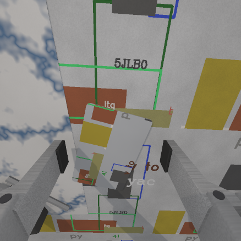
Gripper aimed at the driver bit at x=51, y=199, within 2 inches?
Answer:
No
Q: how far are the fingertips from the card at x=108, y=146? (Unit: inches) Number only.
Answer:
0.4
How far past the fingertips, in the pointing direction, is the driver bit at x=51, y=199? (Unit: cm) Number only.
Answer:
0.7
